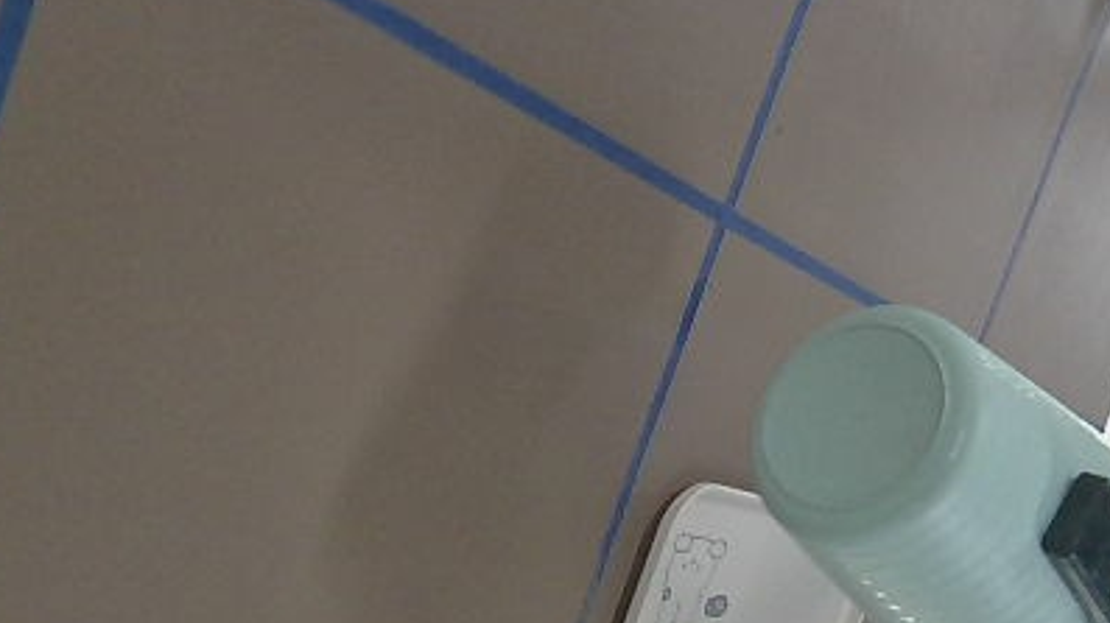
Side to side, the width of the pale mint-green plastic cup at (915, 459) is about 0.107 meters.
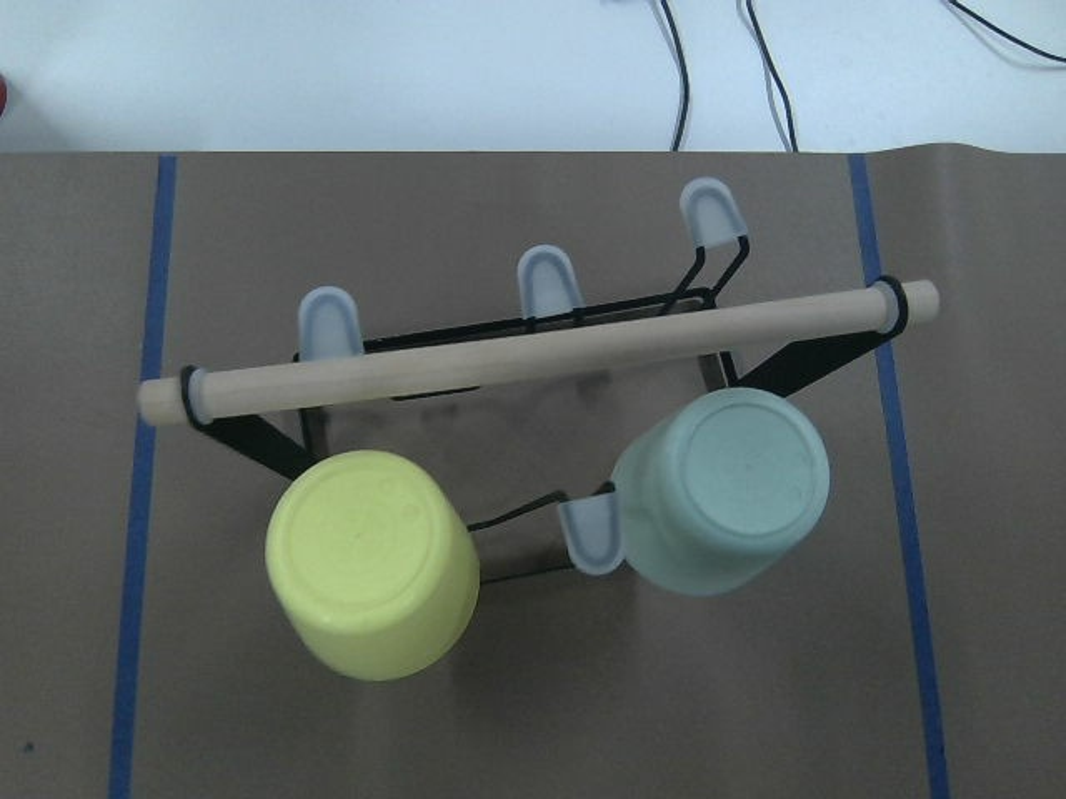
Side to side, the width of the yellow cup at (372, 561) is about 0.059 meters.
